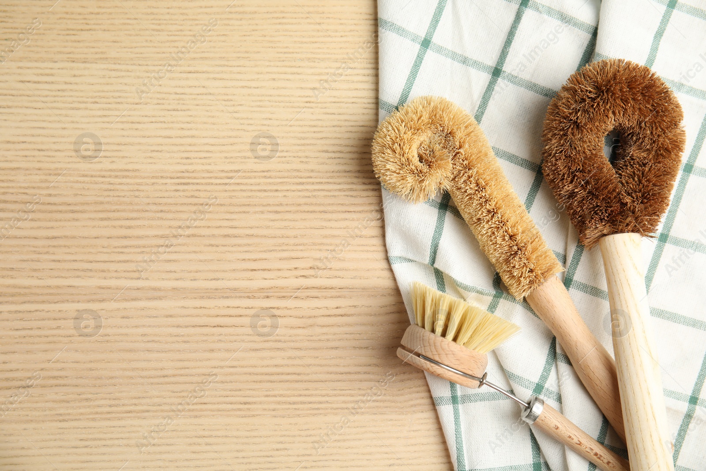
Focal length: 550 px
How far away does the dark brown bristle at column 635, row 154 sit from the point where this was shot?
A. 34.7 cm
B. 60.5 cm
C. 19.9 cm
A. 34.7 cm

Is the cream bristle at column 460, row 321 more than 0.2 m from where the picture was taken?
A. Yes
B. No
A. Yes

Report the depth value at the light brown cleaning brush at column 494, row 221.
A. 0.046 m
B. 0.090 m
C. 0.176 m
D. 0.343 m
D. 0.343 m

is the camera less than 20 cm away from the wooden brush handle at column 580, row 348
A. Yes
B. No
B. No

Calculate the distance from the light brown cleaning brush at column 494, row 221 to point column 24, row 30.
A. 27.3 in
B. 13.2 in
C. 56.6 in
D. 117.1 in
B. 13.2 in

